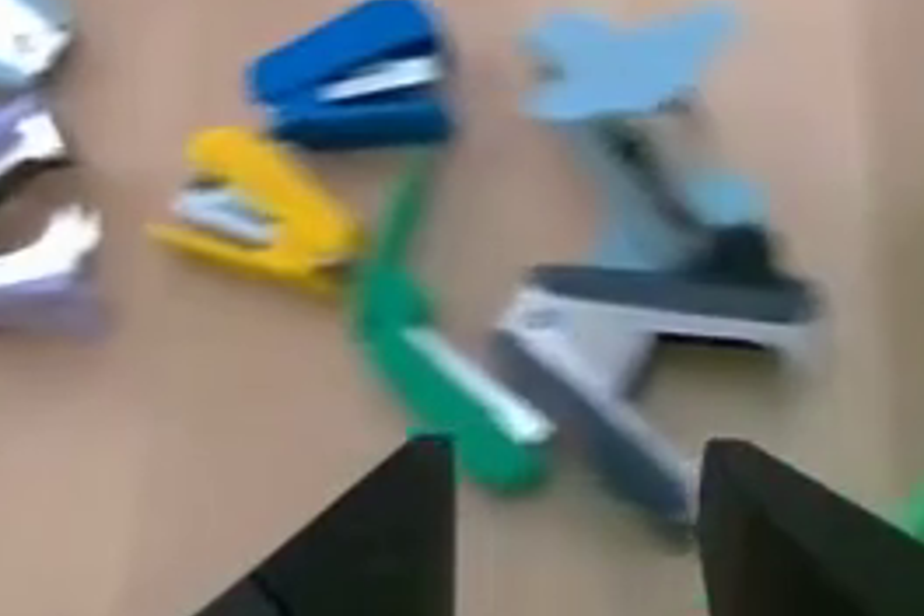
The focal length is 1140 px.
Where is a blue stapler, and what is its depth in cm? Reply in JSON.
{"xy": [344, 89], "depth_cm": 22.0}
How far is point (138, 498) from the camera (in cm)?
21.6
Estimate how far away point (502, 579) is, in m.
0.204
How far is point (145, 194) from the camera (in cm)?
23.4
